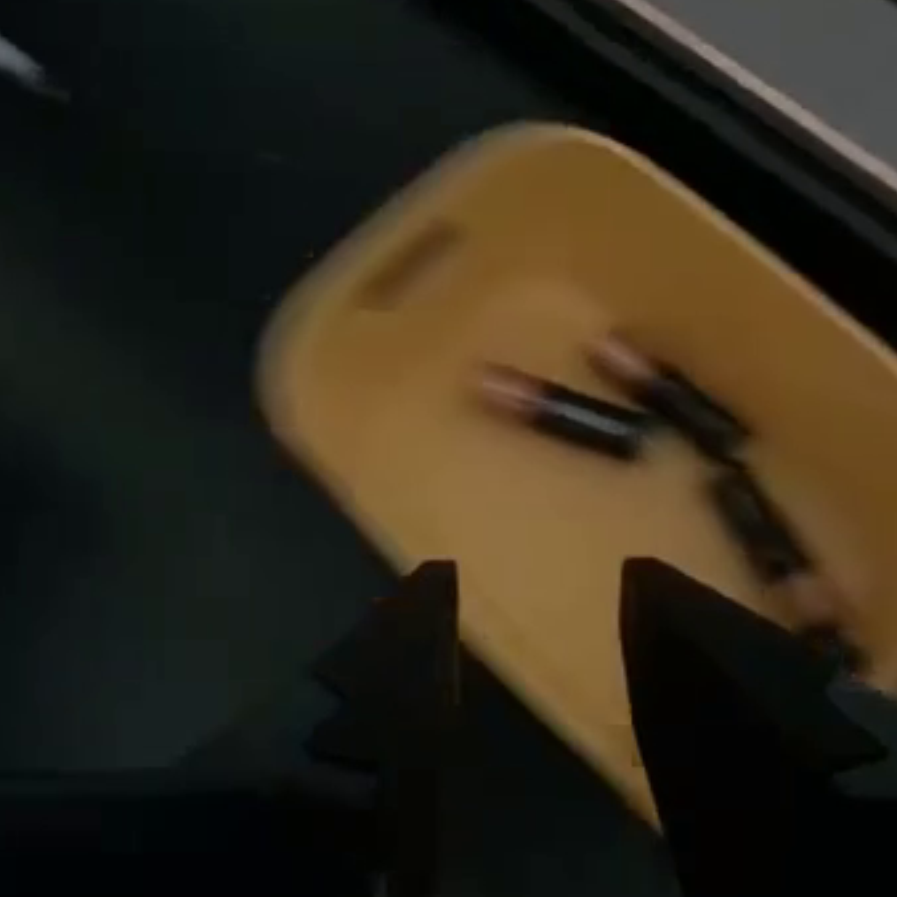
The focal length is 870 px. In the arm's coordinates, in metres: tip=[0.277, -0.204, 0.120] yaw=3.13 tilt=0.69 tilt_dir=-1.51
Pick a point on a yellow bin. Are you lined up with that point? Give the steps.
Yellow bin: pixel (542, 248)
Where the gripper would land if it went straight down: (521, 658)
Offset right in the picture ~ 0.009 m
Offset up in the picture ~ 0.109 m
Picture right, in the arm's axes = (cos(yaw), sin(yaw)) = (cos(3.13), sin(3.13)) = (-1.000, 0.012)
Picture up, in the arm's axes = (-sin(yaw), cos(yaw)) = (-0.012, -1.000)
Move = offset right * picture right + offset up * picture up = 0.009 * (-1.000, 0.012) + 0.109 * (-0.012, -1.000) = (-0.010, -0.109) m
Goal = tip + move = (0.277, -0.204) + (-0.010, -0.109) = (0.267, -0.313) m
Length of the move = sqrt((-0.010)**2 + (-0.109)**2) = 0.109 m
Lined up (within 0.02 m)? 0.109 >= 0.02, so no
